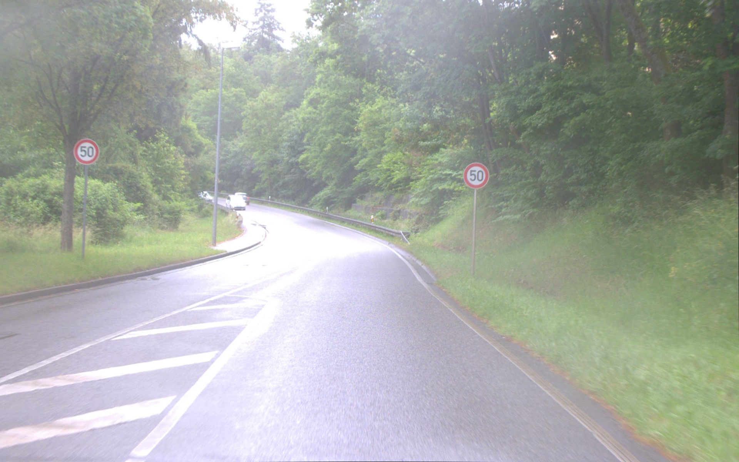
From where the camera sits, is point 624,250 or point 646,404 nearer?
point 646,404

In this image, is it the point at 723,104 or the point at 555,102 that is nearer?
the point at 723,104

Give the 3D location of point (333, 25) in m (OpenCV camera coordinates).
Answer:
(-1.44, -8.55, 56.70)

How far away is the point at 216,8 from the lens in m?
36.8

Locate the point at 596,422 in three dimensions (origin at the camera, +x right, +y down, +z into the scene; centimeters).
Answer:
(170, 145, 980)

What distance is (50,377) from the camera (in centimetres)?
1214

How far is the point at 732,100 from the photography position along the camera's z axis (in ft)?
93.8

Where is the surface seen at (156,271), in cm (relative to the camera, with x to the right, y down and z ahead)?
(-491, 105, 3076)

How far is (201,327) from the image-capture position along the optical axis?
56.8ft

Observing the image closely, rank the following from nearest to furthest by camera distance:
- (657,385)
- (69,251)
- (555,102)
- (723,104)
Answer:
(657,385) < (723,104) < (69,251) < (555,102)

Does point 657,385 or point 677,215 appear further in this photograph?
point 677,215

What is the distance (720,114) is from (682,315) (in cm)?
1233

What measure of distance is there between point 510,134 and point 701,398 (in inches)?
1746

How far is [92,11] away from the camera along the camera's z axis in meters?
27.1

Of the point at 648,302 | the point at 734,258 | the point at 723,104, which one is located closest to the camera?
the point at 734,258

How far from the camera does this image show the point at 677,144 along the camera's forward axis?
92.0 ft

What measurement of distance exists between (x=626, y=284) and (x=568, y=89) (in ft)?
55.0

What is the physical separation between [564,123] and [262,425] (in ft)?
112

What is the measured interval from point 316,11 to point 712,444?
4772 cm

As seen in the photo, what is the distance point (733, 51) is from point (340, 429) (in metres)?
21.0

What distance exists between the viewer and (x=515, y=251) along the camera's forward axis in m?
46.4

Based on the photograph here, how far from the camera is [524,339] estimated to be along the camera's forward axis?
16127 mm

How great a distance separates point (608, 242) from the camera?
35.4 metres
